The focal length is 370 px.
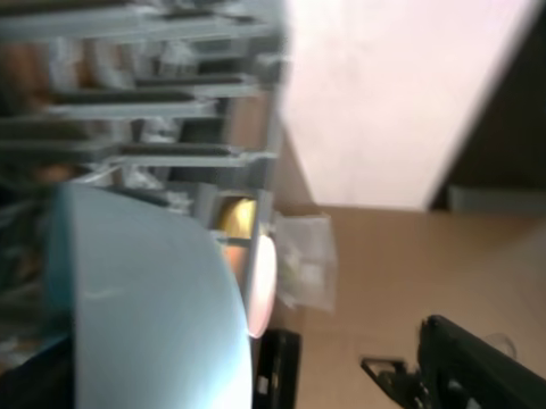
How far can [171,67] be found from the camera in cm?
30.3

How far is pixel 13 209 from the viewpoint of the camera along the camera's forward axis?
0.553 ft

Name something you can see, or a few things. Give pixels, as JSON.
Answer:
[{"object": "bowl", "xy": [141, 297]}]

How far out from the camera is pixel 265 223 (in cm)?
26.9

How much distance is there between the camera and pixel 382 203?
121.4 centimetres

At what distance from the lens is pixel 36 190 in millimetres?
179

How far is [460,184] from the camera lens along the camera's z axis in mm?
1185

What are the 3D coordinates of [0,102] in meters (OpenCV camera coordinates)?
(-0.120, -0.045, 0.161)

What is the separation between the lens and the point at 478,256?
3.725 ft

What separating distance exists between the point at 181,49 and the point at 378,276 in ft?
3.327

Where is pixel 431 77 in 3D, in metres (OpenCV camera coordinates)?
(0.255, -0.204, 0.594)

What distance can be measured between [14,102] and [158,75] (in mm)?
132

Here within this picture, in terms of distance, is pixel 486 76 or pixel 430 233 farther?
pixel 430 233

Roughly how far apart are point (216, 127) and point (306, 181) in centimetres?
79.9

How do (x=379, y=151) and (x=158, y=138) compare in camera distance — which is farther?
(x=379, y=151)

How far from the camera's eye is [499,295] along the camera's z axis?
109.2 cm

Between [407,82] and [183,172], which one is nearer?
[183,172]

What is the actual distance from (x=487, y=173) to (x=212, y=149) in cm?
110.2
